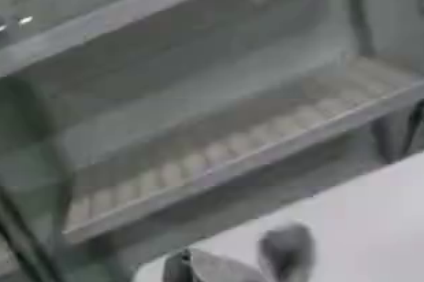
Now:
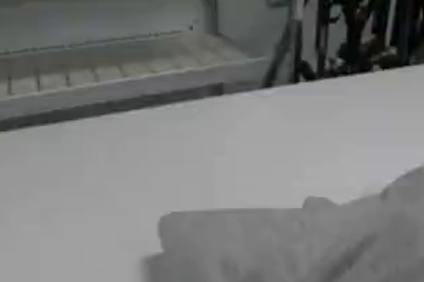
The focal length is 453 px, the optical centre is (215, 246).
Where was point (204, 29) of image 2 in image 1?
[357, 54]
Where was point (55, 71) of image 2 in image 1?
[238, 132]
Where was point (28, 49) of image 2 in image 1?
[204, 114]
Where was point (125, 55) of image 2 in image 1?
[293, 101]
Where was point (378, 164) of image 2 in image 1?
out of view
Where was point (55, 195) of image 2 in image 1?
out of view
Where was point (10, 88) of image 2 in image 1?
[207, 157]
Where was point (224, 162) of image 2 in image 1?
out of view
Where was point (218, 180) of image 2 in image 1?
out of view
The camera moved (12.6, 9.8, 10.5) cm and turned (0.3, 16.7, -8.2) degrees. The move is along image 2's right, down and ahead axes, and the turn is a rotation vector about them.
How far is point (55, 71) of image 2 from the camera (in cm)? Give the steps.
Match in image 1: (238, 132)
Lens distortion: small
Corrected for the turn = (238, 132) rotated by (-0.3, -16.7, 8.2) degrees = (121, 127)
Disparity in x = 121 - 55 = 66 px
Pixels from centre = 121 - 215 = -94 px
Depth = (focal length · move right - pixels from centre · move ahead) / disparity = (453 · 12.6 - (-94) · 10.5) / 66 = (5707.8 - (-987)) / 66 = 6694.8 / 66 = 101.4 cm
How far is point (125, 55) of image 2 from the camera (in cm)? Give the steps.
Match in image 1: (293, 101)
Lens distortion: small
Corrected for the turn = (293, 101) rotated by (-0.3, -16.7, 8.2) degrees = (180, 109)
Disparity in x = 180 - 125 = 55 px
Pixels from centre = 180 - 215 = -35 px
Depth = (focal length · move right - pixels from centre · move ahead) / disparity = (453 · 12.6 - (-35) · 10.5) / 55 = (5707.8 - (-367.5)) / 55 = 6075.3 / 55 = 110.5 cm
